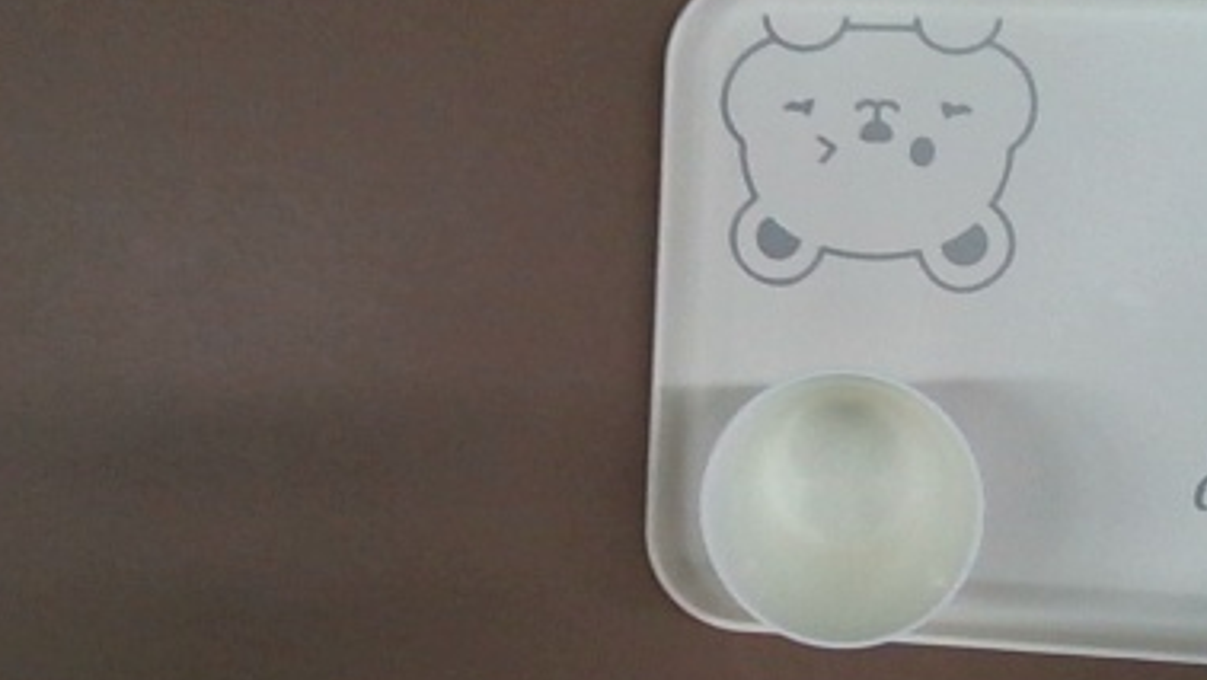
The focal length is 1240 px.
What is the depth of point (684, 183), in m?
0.419
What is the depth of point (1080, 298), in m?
0.405
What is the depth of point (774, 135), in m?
0.416
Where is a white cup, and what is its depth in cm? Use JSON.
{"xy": [838, 483], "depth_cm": 41.6}
